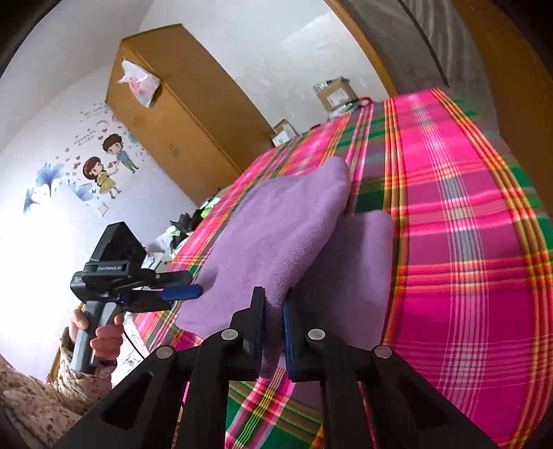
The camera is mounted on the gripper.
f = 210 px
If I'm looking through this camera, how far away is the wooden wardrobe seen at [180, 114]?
111.7 centimetres
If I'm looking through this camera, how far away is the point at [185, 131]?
122.8 centimetres
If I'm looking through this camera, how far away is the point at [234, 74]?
129.8 centimetres
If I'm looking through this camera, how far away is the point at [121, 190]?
148.1 centimetres
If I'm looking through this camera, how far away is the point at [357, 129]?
42.3 centimetres
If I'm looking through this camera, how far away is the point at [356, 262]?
15.2 centimetres
